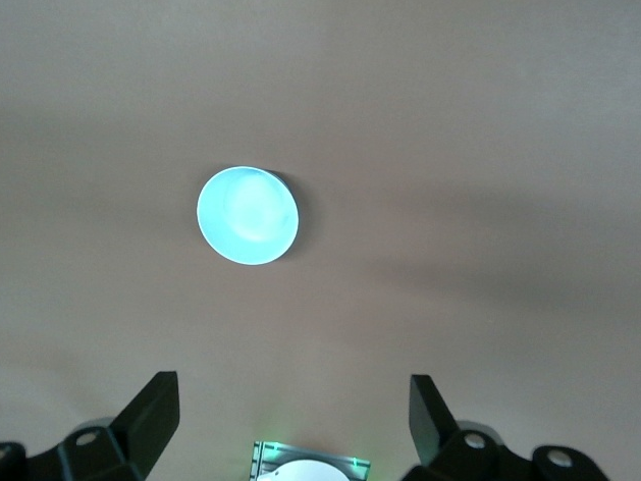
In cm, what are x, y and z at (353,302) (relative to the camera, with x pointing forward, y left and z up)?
(53.1, -4.4, -8.3)

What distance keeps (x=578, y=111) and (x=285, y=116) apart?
0.320 m

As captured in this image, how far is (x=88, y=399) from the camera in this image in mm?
639

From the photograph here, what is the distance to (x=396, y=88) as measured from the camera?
0.428 meters

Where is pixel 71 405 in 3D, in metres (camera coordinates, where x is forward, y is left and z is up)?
(0.646, 0.409, -0.271)

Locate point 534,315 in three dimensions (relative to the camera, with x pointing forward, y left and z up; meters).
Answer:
(0.514, -0.282, -0.099)

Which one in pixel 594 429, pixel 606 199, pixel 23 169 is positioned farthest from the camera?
pixel 594 429

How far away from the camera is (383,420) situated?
1.977ft

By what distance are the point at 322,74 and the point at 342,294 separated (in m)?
0.272

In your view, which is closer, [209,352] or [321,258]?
[321,258]

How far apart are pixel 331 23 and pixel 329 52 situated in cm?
2.7

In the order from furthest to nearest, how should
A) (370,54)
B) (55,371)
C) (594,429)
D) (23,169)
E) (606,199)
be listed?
(55,371) > (594,429) > (23,169) > (606,199) > (370,54)

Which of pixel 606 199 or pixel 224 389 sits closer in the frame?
pixel 606 199

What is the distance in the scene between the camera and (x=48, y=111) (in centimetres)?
47.0

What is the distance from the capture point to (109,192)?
1.646 ft

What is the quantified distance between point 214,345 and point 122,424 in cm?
48.3

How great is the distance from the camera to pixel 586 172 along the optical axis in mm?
443

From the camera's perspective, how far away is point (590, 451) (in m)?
0.583

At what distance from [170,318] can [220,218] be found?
0.182 meters

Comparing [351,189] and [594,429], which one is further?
[594,429]

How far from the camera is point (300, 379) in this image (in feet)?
1.927

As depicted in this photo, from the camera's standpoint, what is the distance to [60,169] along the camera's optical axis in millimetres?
495

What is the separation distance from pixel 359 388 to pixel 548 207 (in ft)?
1.171
